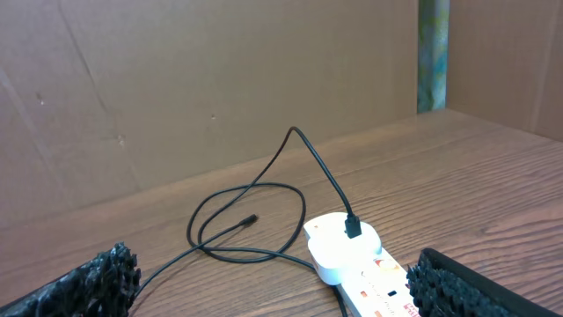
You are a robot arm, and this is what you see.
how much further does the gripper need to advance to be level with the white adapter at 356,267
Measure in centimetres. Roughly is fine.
The white adapter at 356,267: 13 centimetres.
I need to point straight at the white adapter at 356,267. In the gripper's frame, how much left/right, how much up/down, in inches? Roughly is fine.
You'd move 3 inches right and 5 inches down.
